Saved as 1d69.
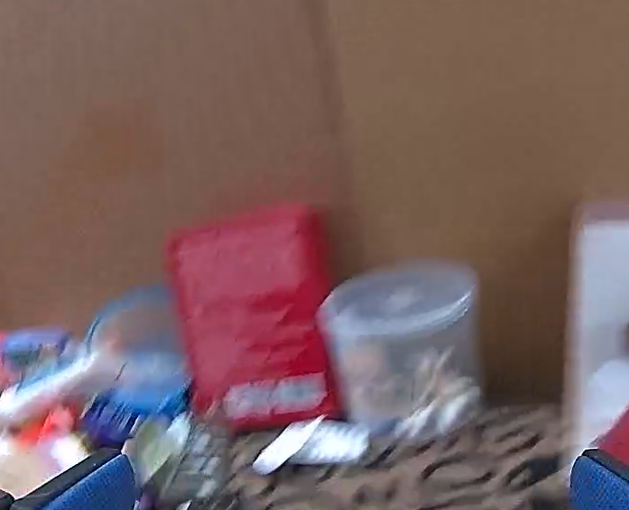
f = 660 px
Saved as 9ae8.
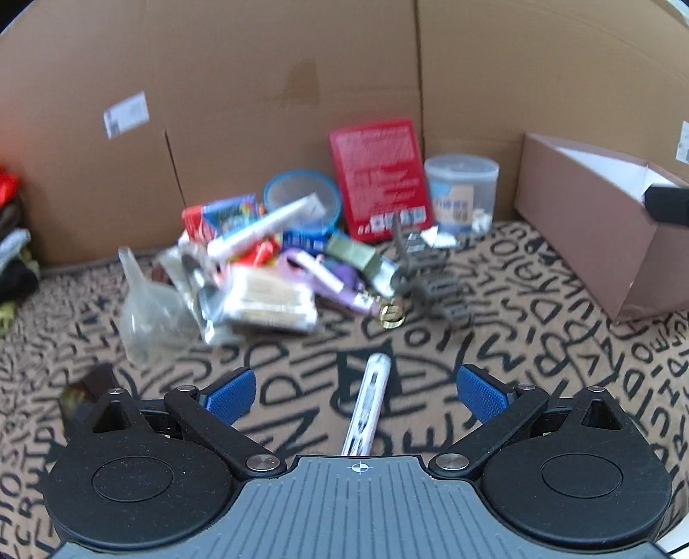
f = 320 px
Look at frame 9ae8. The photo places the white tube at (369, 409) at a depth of 0.19 metres.
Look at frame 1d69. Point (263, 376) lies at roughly 0.43 metres from the camera.
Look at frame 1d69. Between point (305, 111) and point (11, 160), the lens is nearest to point (305, 111).
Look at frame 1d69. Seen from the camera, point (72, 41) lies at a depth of 0.47 metres.
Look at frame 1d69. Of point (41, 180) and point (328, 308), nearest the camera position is point (328, 308).
